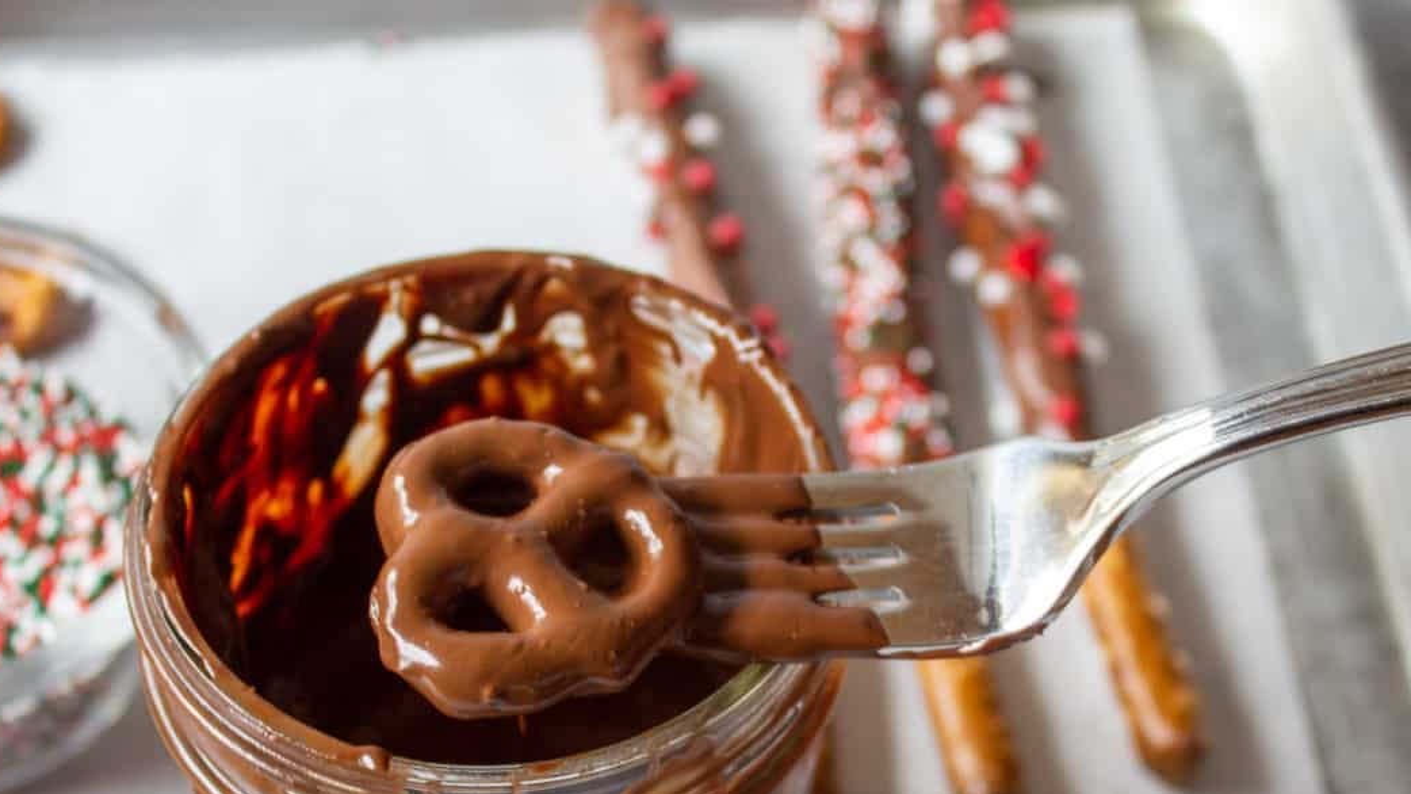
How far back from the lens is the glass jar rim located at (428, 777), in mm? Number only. 297
